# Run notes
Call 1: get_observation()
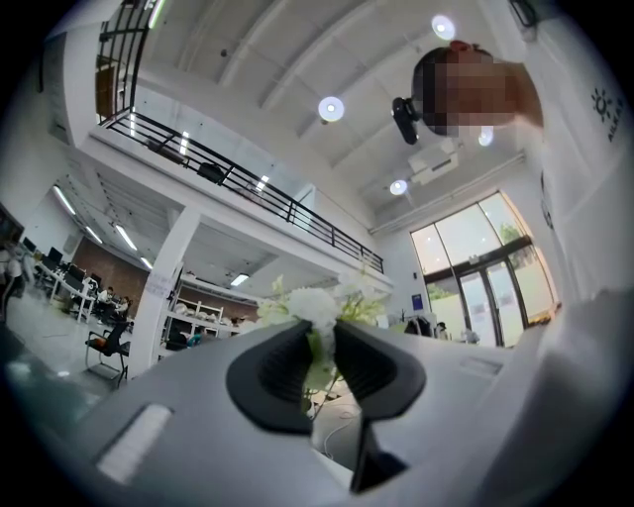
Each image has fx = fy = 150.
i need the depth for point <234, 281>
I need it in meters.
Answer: 3.58 metres.
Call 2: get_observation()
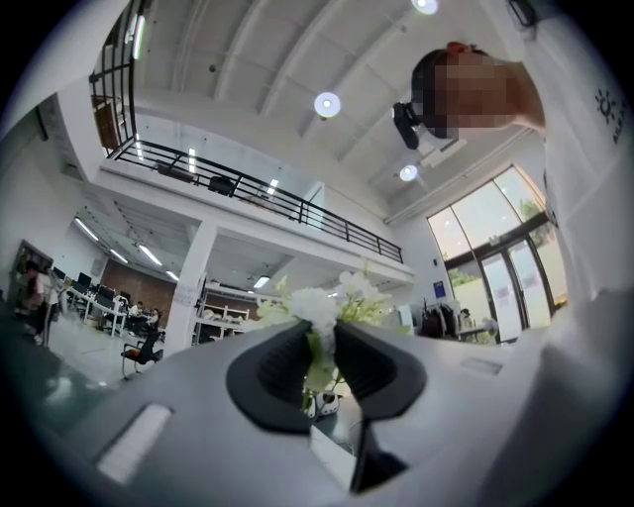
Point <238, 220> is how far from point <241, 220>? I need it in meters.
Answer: 0.04 metres.
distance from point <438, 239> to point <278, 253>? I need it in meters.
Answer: 4.87 metres.
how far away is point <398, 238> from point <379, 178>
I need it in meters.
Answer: 2.34 metres.
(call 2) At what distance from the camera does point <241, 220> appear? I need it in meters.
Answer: 2.05 metres.
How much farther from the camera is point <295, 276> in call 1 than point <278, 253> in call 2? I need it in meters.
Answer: 1.07 metres.
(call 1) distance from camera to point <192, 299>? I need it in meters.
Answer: 4.72 metres.
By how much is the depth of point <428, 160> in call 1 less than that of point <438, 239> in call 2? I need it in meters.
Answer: 0.87 metres.
